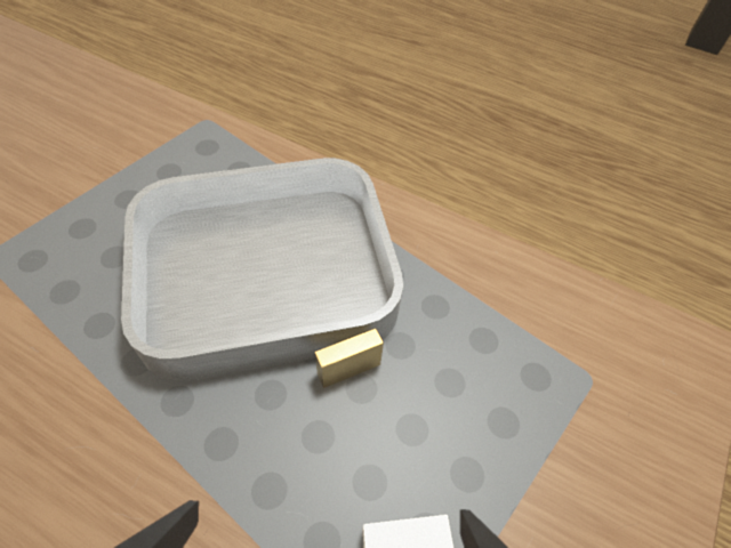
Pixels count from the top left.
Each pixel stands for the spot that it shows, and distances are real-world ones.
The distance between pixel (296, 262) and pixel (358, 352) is 13.5 cm.
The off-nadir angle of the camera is 35°.
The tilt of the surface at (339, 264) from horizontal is 0°.
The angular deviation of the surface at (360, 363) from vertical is 0°.
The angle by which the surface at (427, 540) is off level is 0°.
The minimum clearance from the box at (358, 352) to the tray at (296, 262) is 0.5 cm.
